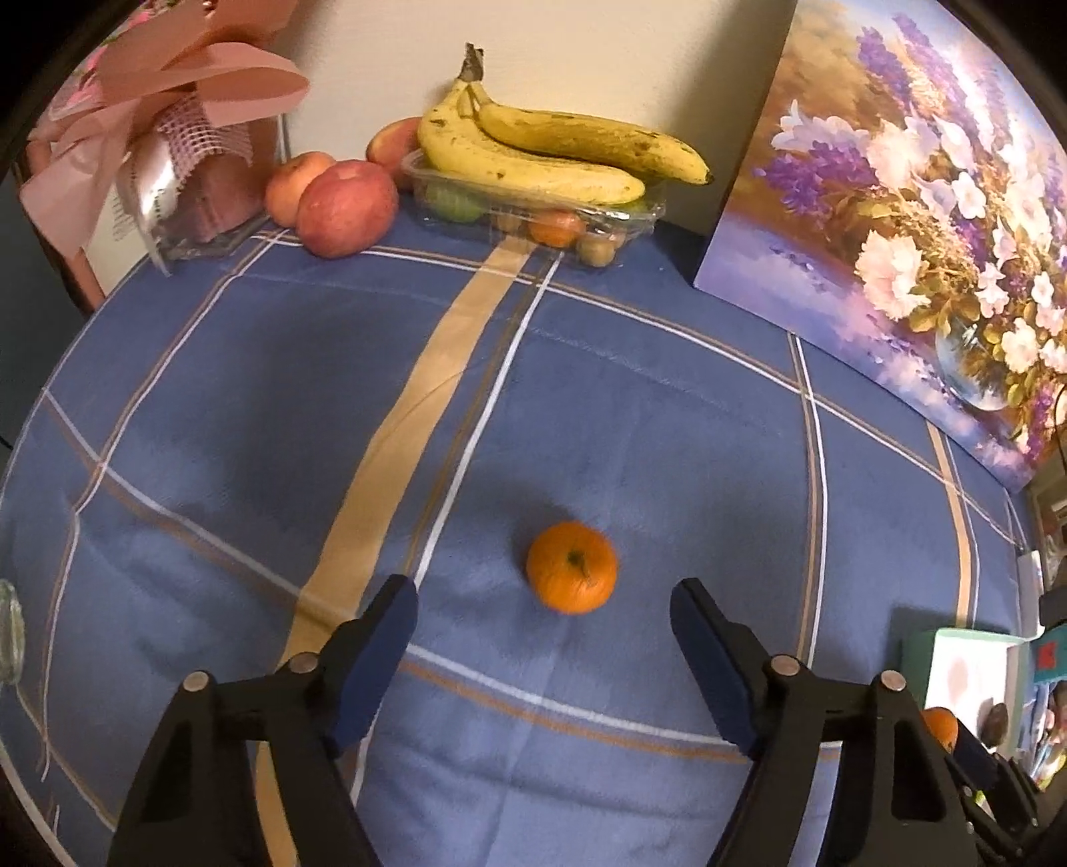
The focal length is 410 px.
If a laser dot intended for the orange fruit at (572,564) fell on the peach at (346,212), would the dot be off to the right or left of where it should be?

left

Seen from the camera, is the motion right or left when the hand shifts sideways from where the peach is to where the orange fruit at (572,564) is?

right

